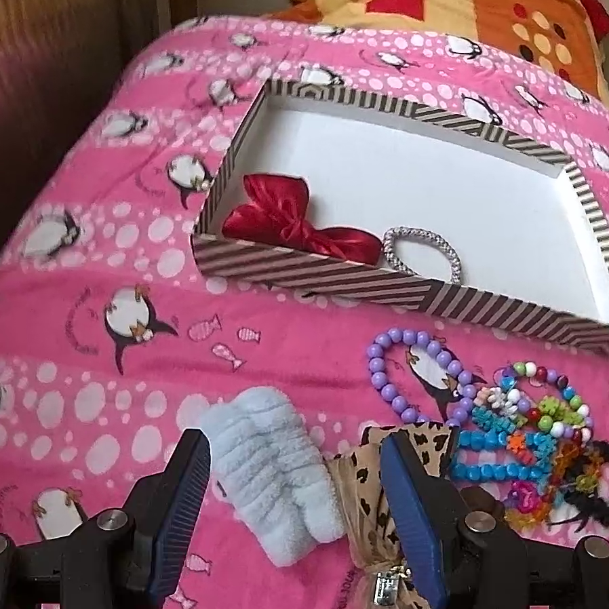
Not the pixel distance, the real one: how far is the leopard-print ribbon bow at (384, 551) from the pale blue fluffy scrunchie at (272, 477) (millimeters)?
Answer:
62 mm
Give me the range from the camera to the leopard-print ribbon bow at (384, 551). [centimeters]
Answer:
17.0 cm
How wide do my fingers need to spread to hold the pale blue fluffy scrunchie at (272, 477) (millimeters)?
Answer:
47 mm
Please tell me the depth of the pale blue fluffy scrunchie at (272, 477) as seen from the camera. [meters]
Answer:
0.175 m
